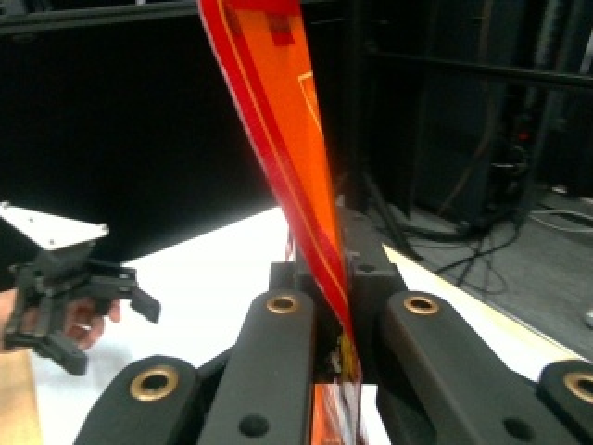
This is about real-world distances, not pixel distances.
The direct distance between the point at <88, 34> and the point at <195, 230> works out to 2.3 ft.
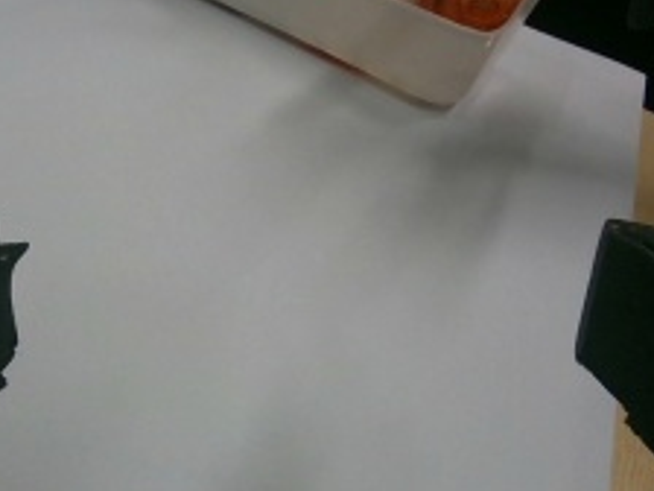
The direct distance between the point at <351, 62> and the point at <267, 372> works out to 0.7 ft.
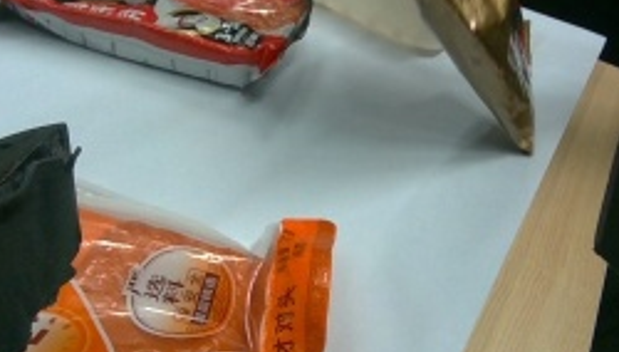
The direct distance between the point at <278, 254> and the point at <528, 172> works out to 0.6 ft.
